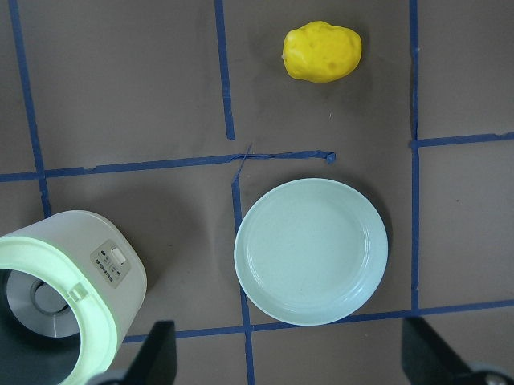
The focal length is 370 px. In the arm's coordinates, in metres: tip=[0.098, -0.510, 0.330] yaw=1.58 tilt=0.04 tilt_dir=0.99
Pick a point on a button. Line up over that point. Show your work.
Button: pixel (116, 253)
Going straight down, the gripper lands at: (261, 210)
Offset right in the image ≈ -0.165 m
Offset up in the image ≈ -0.034 m
Image right, in the arm's axes = (cos(yaw), sin(yaw)) = (cos(1.58), sin(1.58)) = (-0.009, 1.000)
Image up, in the arm's axes = (-sin(yaw), cos(yaw)) = (-1.000, -0.009)
Move = offset right × image right + offset up × image up = -0.165 × (-0.009, 1.000) + (-0.034) × (-1.000, -0.009) = (0.035, -0.165) m
New position = tip + move = (0.098, -0.510) + (0.035, -0.165) = (0.133, -0.675) m
Distance to move = √(0.035² + (-0.165)²) = 0.169 m
Already lined up (within 0.02 m)? 0.169 ≥ 0.02, so no
